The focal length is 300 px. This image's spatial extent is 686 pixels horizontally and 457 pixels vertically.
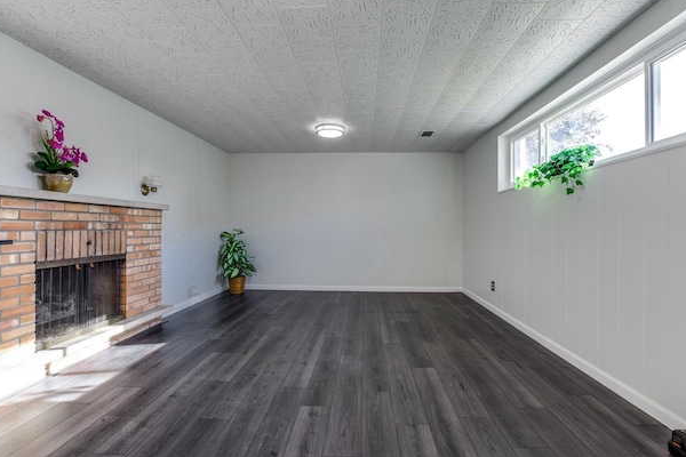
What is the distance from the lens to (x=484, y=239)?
4.24 m

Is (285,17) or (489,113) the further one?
(489,113)

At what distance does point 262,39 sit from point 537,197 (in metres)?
2.80

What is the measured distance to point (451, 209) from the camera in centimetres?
520

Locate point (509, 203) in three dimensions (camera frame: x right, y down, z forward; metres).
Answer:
(1.98, -0.29, 3.48)

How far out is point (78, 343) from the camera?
2.49m

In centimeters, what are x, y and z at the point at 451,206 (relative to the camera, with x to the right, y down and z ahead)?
(191, -39, 520)

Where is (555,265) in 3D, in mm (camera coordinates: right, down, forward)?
(1902, 333, 2618)

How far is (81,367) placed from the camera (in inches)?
94.8

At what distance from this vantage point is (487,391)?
200 centimetres

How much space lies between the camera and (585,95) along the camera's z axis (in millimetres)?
2368

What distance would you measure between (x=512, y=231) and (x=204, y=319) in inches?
150

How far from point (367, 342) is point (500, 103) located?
2.87 meters

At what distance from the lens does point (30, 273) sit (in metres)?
2.24

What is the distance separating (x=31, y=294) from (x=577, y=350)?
4.17 meters

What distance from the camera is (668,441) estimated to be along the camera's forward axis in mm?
1473

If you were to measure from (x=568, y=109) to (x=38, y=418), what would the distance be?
14.5 feet

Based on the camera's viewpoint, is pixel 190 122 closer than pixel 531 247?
No

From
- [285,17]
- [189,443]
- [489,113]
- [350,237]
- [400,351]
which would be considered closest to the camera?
[189,443]

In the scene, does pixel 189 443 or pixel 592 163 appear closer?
pixel 189 443

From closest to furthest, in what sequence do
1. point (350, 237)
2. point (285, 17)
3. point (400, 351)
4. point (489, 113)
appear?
1. point (285, 17)
2. point (400, 351)
3. point (489, 113)
4. point (350, 237)

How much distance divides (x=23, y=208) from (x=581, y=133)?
4.36 m

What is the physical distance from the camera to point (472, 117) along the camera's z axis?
3.58 m
